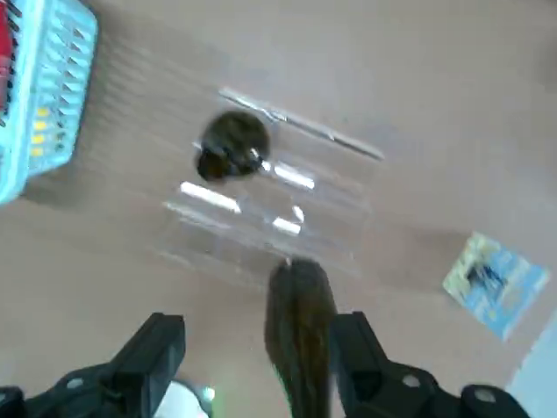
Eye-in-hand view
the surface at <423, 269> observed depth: 25.1 in.
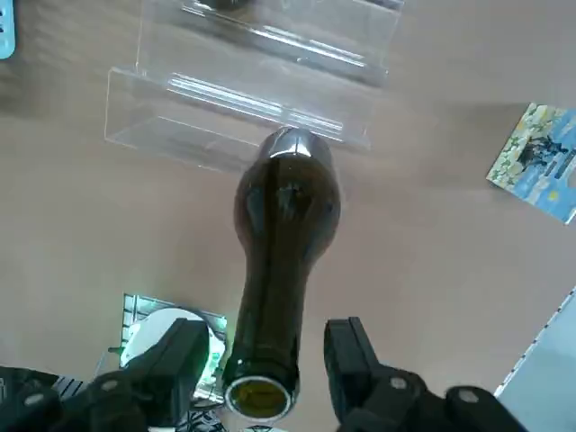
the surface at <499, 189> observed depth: 21.4 in.
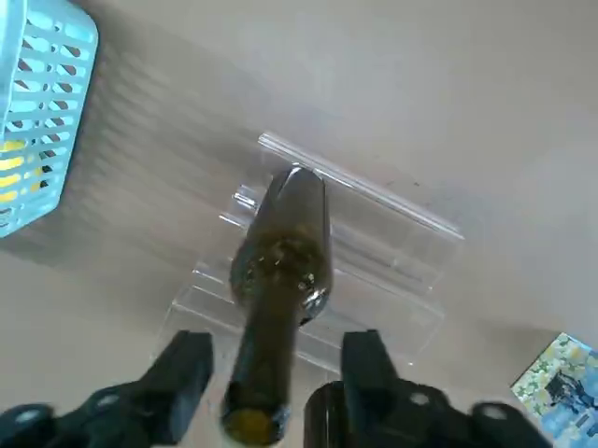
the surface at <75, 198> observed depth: 18.6 in.
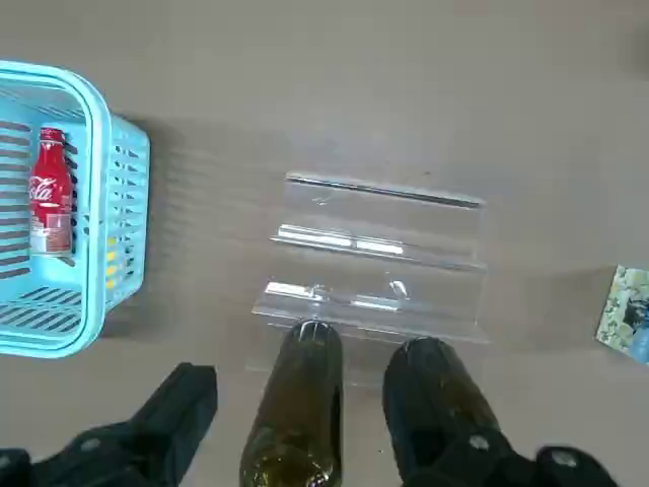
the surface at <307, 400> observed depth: 11.9 in.
